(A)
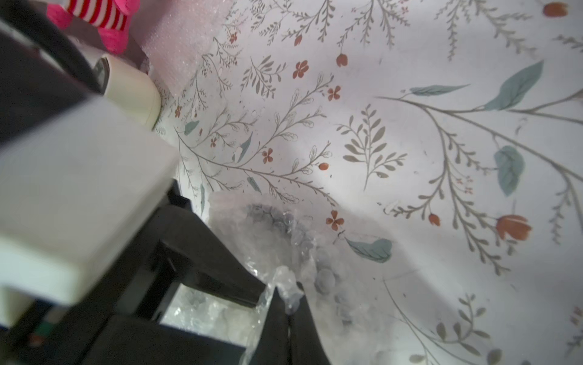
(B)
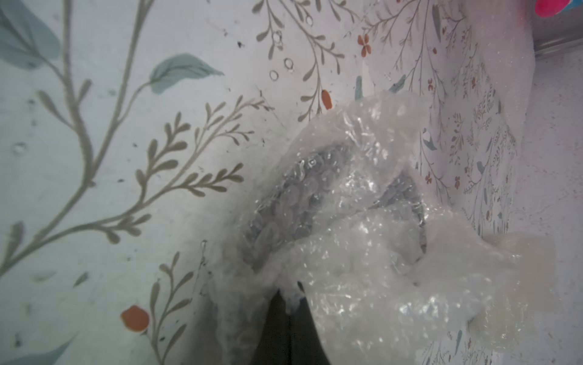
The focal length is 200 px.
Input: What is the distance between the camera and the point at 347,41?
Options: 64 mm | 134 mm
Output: 134 mm
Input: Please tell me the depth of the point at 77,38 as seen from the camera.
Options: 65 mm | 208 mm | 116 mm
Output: 65 mm
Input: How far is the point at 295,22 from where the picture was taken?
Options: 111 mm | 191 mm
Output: 111 mm
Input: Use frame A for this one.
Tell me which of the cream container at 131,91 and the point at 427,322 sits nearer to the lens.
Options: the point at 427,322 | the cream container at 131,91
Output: the point at 427,322
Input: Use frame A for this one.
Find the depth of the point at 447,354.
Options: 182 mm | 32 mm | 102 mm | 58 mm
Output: 102 mm
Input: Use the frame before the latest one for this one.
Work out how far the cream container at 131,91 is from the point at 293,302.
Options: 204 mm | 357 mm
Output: 357 mm
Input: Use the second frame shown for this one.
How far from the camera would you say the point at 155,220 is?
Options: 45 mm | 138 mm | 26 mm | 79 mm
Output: 79 mm
